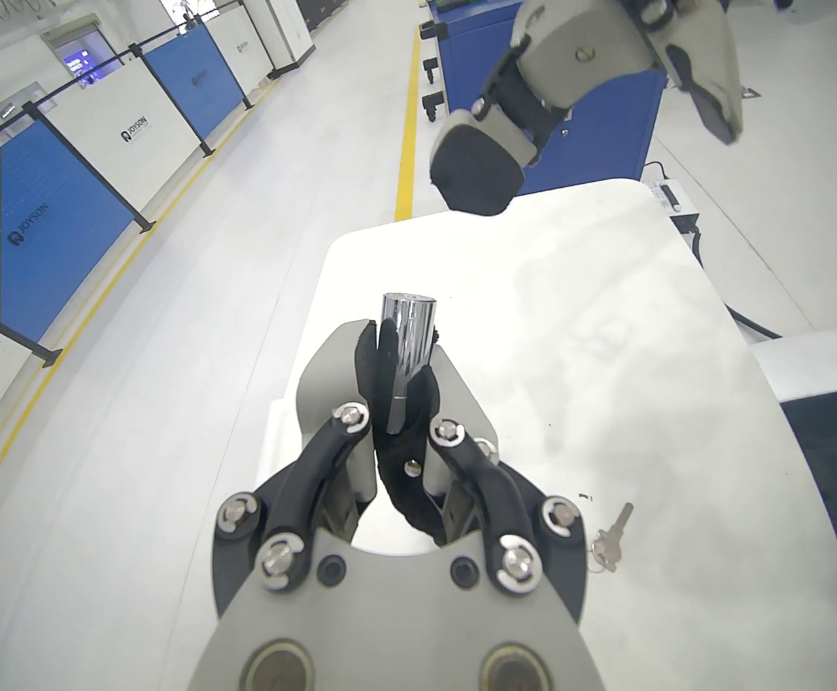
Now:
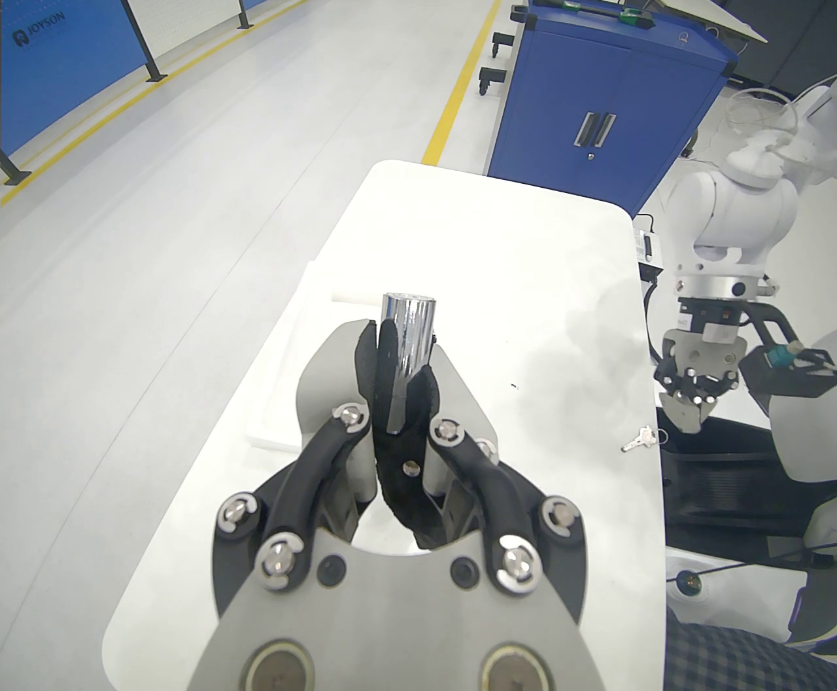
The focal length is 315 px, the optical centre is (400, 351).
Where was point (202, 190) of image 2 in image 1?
[207, 314]
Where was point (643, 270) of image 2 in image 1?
[677, 223]
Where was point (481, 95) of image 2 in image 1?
[432, 122]
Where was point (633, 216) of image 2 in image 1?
[638, 175]
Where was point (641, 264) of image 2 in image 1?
[672, 217]
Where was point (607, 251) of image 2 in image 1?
[636, 241]
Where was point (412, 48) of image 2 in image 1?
[355, 109]
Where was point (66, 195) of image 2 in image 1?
[95, 360]
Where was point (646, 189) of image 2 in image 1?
[641, 144]
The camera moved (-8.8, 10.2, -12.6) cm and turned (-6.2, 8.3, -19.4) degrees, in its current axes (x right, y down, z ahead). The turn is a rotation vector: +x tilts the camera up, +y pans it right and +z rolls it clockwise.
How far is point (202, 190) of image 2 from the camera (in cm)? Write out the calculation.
Same point in image 1: (207, 314)
Lens distortion: too large to triangulate
Depth ≈ 166.6 cm
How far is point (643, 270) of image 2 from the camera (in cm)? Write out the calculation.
Same point in image 1: (677, 223)
Lens distortion: too large to triangulate
Depth ≈ 137.5 cm
